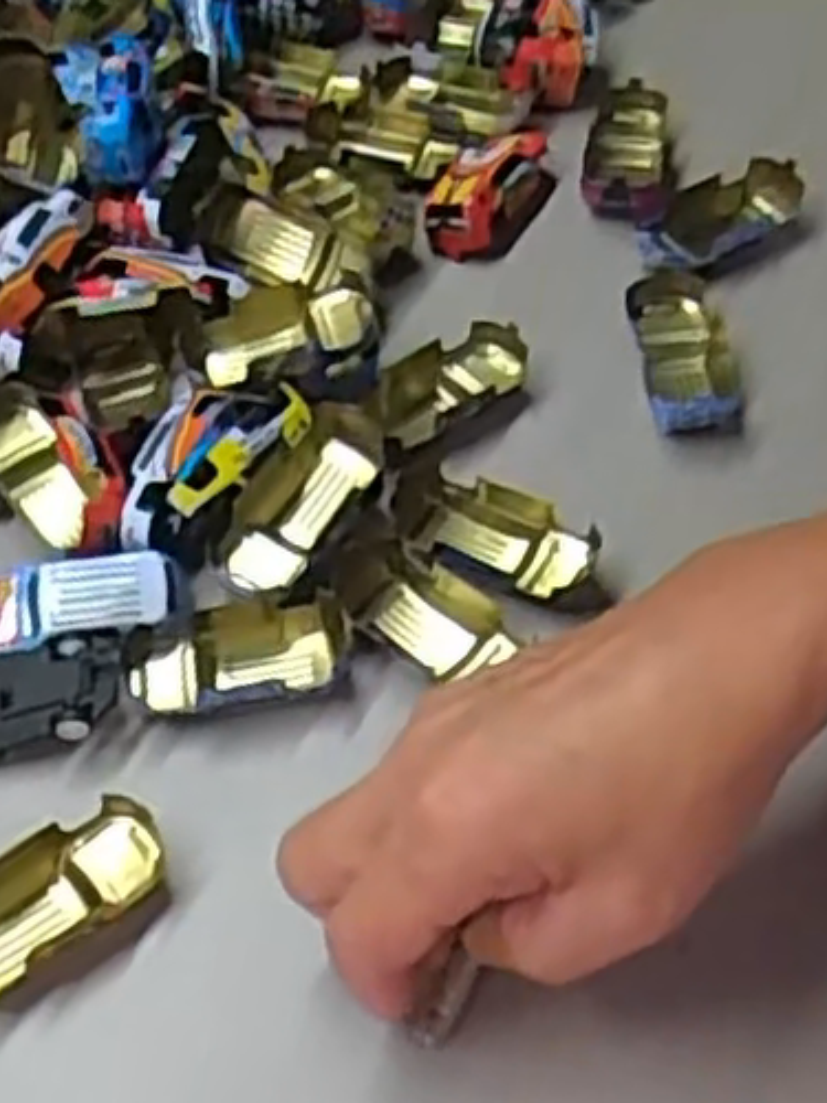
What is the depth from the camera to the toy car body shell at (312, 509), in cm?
45.2
